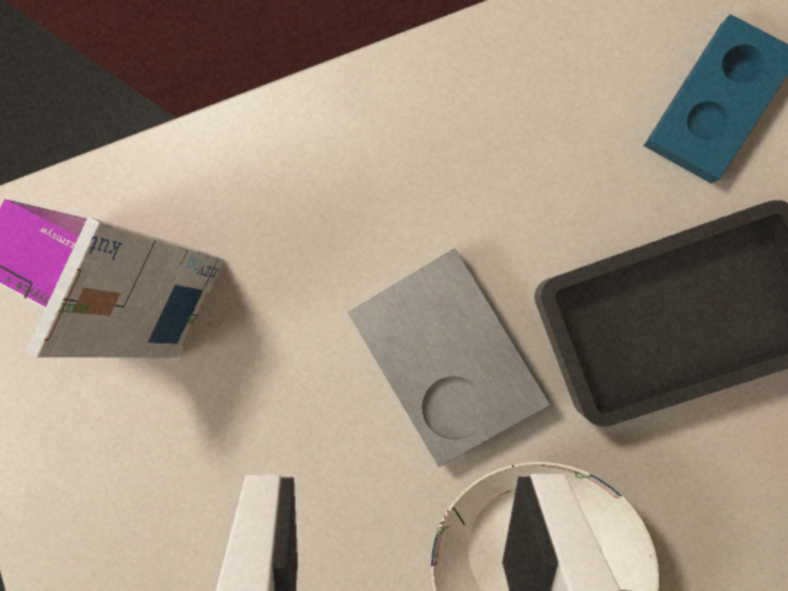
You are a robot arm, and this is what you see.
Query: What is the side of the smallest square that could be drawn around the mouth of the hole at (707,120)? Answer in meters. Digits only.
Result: 0.023
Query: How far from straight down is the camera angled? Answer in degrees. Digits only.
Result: 4
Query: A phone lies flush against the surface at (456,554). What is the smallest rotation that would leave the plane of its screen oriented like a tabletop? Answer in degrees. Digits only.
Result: 54
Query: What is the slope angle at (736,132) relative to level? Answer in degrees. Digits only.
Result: 0
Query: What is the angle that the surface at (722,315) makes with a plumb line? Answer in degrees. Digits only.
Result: 90
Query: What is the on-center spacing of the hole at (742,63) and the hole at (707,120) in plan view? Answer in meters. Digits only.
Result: 0.038
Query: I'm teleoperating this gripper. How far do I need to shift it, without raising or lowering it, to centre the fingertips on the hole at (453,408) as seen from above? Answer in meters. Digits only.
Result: 0.032
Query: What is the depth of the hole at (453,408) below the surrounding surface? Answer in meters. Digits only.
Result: 0.007
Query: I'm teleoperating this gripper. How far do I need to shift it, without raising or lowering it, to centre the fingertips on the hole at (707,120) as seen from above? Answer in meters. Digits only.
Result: 0.213
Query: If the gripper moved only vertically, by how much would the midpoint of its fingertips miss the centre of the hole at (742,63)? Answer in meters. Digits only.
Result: 0.249
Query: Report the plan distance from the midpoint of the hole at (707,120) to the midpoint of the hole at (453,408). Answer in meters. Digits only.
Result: 0.226
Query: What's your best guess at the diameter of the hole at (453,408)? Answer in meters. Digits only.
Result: 0.039
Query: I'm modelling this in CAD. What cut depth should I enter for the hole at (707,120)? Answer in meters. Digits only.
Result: 0.007
